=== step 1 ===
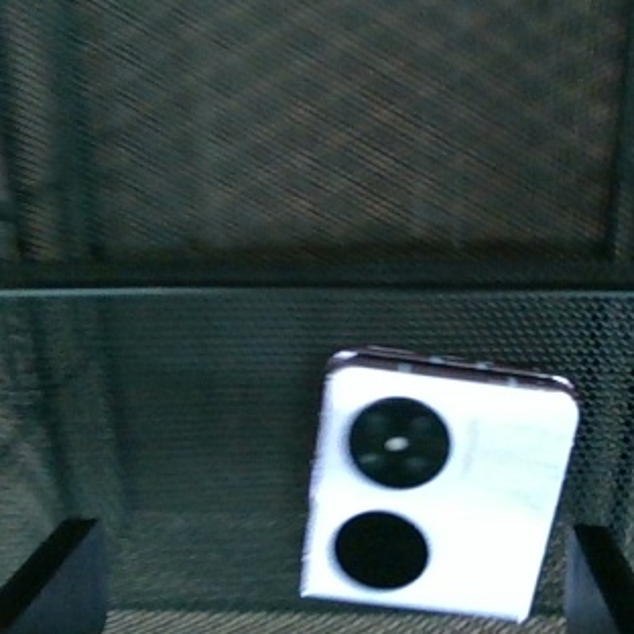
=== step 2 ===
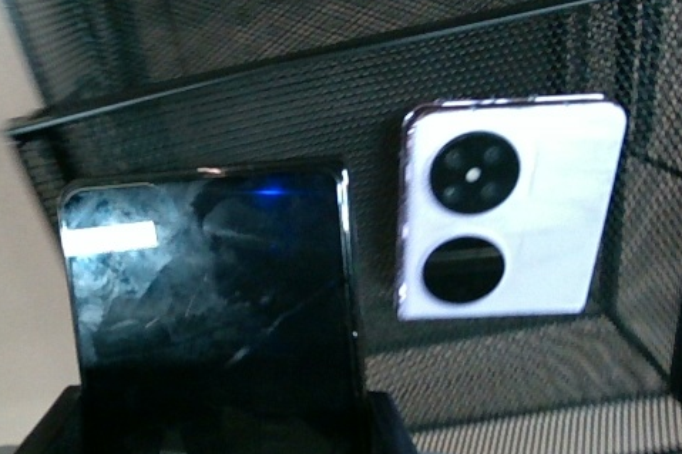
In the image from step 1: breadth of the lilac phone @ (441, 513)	77 millimetres
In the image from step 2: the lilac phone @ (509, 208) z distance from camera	200 millimetres
